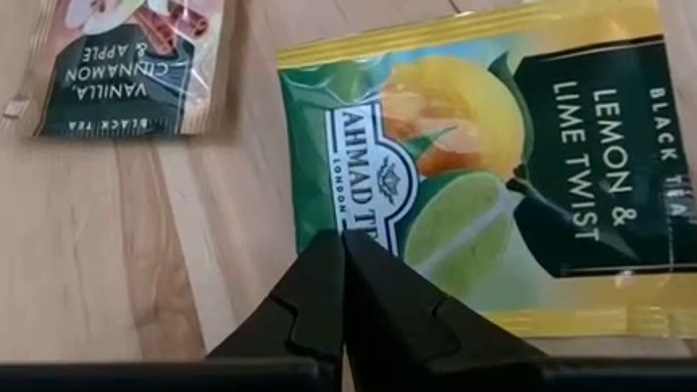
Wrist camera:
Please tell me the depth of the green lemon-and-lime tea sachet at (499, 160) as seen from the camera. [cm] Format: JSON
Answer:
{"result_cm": 9.6}
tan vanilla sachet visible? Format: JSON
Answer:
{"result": true}
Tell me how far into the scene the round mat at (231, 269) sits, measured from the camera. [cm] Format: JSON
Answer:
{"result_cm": null}
